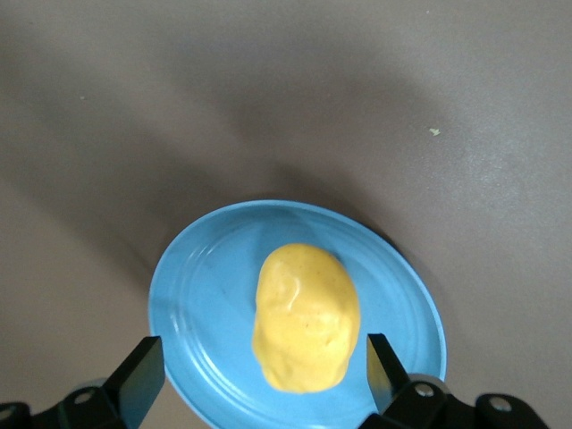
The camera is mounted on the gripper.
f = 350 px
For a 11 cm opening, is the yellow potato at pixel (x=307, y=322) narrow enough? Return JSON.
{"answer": true}
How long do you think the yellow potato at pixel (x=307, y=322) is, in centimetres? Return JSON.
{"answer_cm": 8.4}
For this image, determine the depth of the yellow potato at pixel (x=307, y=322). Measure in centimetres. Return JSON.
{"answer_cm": 18.1}
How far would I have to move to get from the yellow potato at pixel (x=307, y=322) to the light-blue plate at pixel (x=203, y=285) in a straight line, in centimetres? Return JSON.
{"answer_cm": 9.5}
